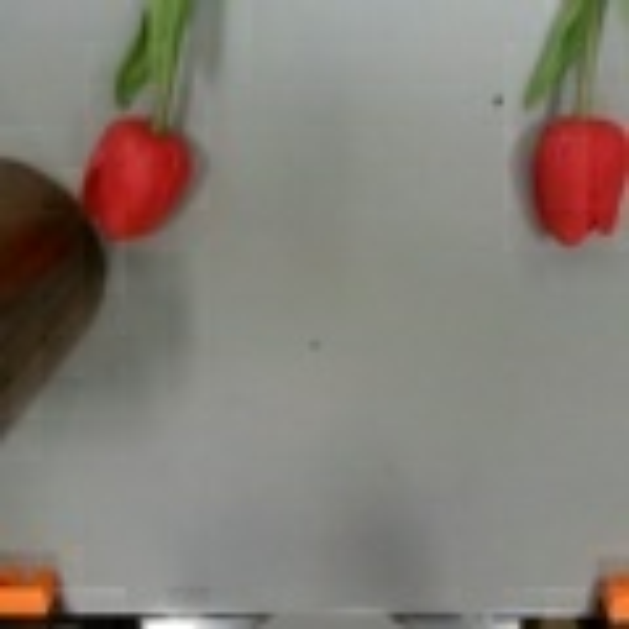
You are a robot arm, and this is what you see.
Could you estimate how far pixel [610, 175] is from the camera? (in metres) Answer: about 0.284 metres
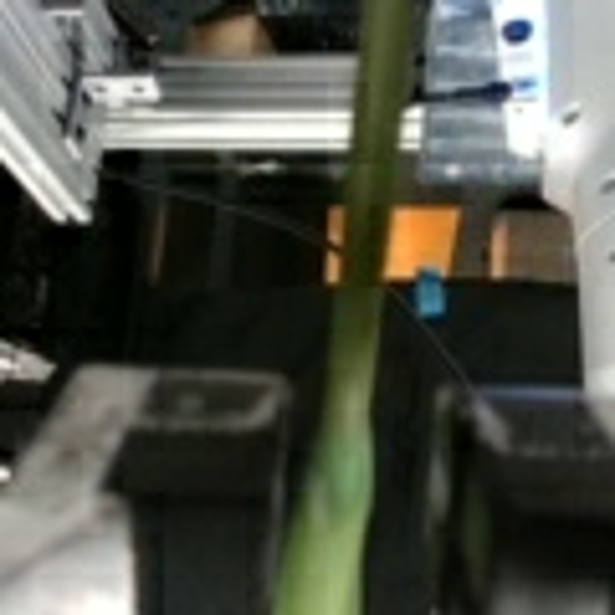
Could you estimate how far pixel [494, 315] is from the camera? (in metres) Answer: about 1.117 metres
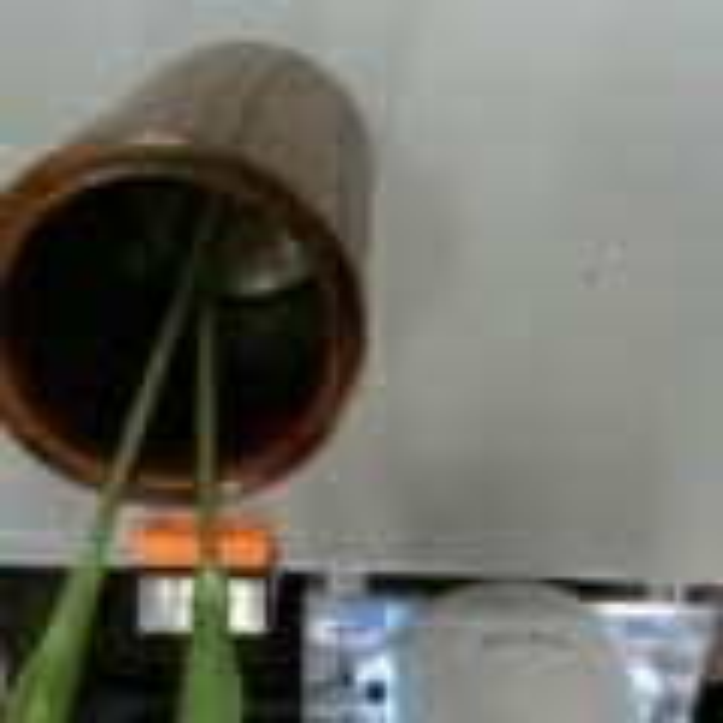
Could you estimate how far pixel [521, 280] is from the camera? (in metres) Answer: about 0.353 metres
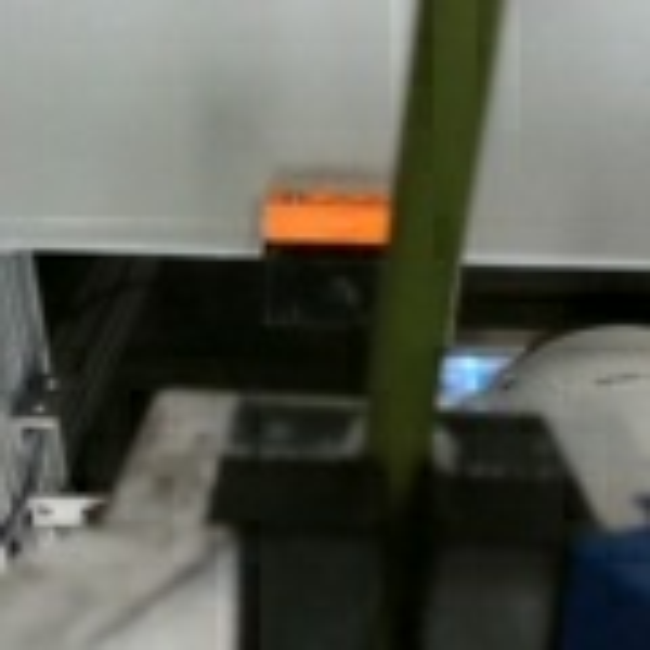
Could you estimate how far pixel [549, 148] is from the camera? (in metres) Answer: about 0.305 metres
